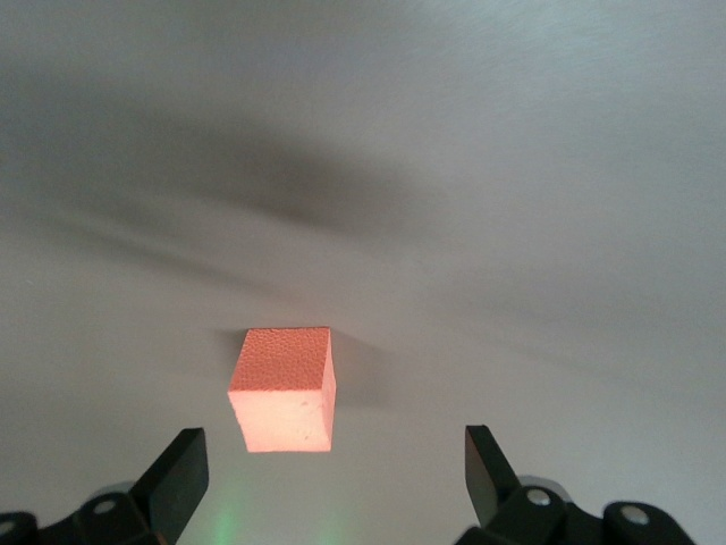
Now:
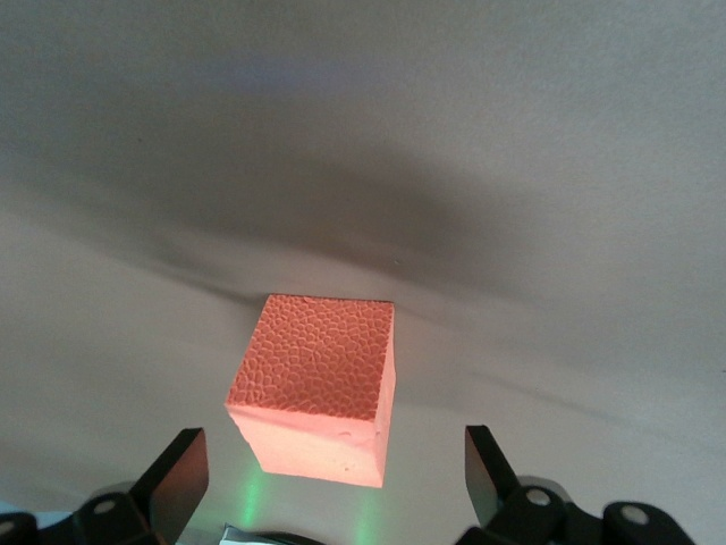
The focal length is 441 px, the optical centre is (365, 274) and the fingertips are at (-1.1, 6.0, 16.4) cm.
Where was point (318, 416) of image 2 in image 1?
[286, 392]
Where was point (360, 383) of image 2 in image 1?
[311, 372]
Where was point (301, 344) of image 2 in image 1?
[272, 355]
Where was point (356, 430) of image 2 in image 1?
[311, 400]
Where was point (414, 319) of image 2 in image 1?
[346, 338]
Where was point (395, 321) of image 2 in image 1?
[331, 339]
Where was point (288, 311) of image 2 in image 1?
[262, 338]
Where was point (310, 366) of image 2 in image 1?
[279, 366]
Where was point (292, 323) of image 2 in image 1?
[265, 344]
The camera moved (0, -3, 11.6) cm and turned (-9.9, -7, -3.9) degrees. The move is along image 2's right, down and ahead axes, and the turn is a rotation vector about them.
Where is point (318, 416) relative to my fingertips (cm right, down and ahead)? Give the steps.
Same point in image 1: (286, 392)
Lens distortion: small
Corrected for the turn = (286, 392) rotated by (9.9, 7, 3.9) degrees = (337, 308)
Shift in y = 308 − 416 = -108 px
Pixels from centre = 308 − 274 = 34 px
Depth = (focal length × move down − pixels from centre × move ahead) / shift = (441 × (-3) − 34 × 11.6) / (-108) = (-1323 − 394.4) / (-108) = -1717.4 / (-108) = 15.9 cm
Right of the camera = (x − centre x) × depth / focal length = (318 − 365) × 15.9 / 441 = -1.7 cm
Down from the camera = (y − centre y) × depth / focal length = (416 − 274) × 15.9 / 441 = 5.1 cm
From the fingertips = (right, down, depth) − fingertips = (-1.7, 5.1, 15.9) − (-1.1, 6.0, 16.4) = (-0.6, -0.9, -0.5) cm
Between the fingers? yes
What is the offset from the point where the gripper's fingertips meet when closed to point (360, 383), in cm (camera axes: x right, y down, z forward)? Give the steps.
Same point in image 1: (311, 372)
Lens distortion: small
Corrected for the turn = (311, 372) rotated by (9.9, 7, 3.9) degrees = (362, 292)
Shift in y = 292 − 383 = -91 px
Pixels from centre = 292 − 274 = 18 px
Depth = (focal length × move down − pixels from centre × move ahead) / shift = (441 × (-3) − 18 × 11.6) / (-91) = (-1323 − 208.8) / (-91) = -1531.8 / (-91) = 16.8 cm
Right of the camera = (x − centre x) × depth / focal length = (360 − 365) × 16.8 / 441 = -0.2 cm
Down from the camera = (y − centre y) × depth / focal length = (383 − 274) × 16.8 / 441 = 4.2 cm
From the fingertips = (right, down, depth) − fingertips = (-0.2, 4.2, 16.8) − (-1.1, 6.0, 16.4) = (0.9, -1.8, 0.4) cm
Between the fingers? maybe
